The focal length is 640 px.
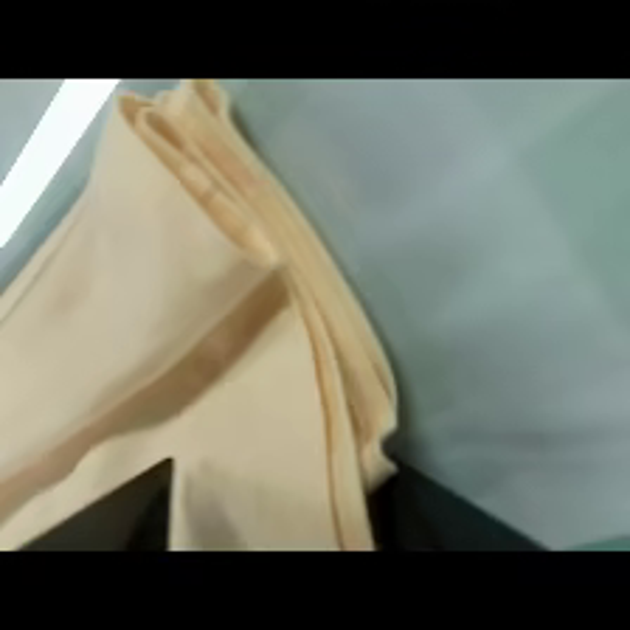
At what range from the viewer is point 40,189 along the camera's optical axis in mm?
224

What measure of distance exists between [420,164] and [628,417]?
7.1cm

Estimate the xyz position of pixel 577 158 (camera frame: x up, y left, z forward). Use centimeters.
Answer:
(3.8, -6.1, 13.0)

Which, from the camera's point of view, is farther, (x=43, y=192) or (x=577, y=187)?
(x=43, y=192)

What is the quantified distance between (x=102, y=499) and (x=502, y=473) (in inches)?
3.83

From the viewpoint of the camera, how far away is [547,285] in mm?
140

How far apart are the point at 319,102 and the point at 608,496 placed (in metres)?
0.113

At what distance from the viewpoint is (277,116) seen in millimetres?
165

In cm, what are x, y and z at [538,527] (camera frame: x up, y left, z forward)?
(-4.2, -6.2, 15.2)

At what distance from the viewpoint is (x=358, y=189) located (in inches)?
6.23

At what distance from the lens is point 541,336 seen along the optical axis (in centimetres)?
14.3

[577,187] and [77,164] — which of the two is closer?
[577,187]

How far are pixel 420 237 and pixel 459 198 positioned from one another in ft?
0.042

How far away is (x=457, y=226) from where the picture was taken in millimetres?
147

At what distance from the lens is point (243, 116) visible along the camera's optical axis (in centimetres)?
17.1

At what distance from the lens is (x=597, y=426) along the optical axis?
141 millimetres

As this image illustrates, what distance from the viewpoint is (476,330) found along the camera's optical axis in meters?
0.151

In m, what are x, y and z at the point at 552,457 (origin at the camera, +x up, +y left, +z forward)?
(-0.025, -0.064, 0.148)

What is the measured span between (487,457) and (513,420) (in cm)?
1.1

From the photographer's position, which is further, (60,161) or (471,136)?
(60,161)

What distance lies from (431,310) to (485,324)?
0.043 feet
